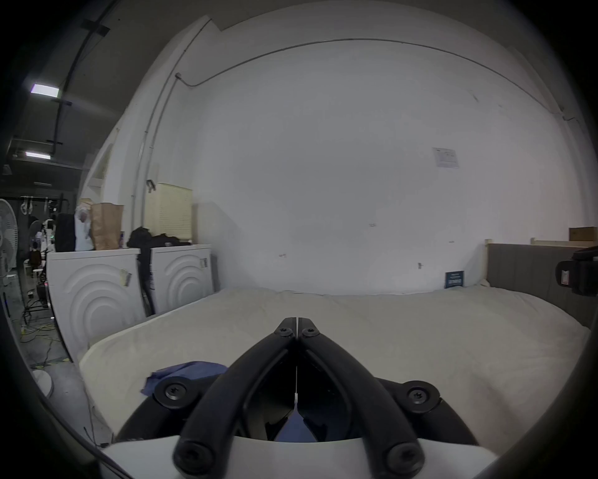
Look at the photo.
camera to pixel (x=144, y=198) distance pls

1.352 m

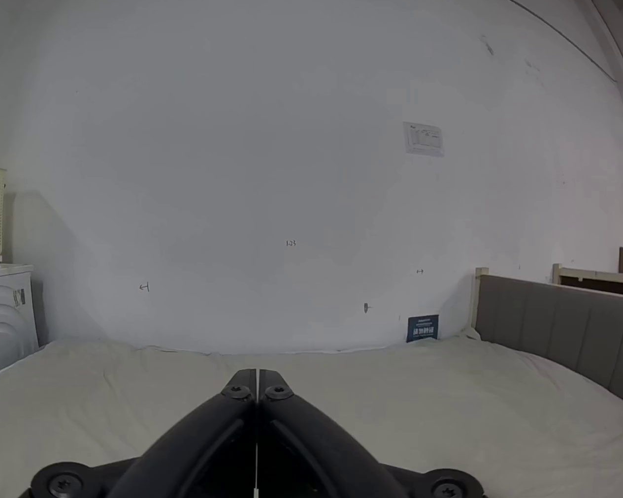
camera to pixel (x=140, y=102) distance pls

1.040 m

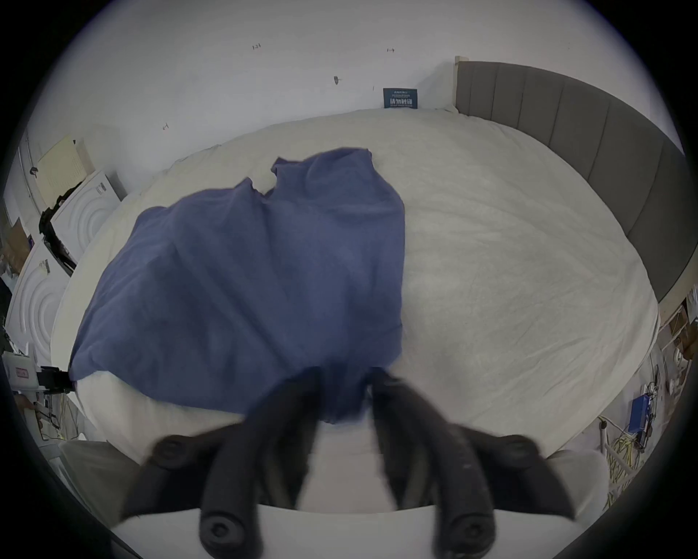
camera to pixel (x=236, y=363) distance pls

0.137 m

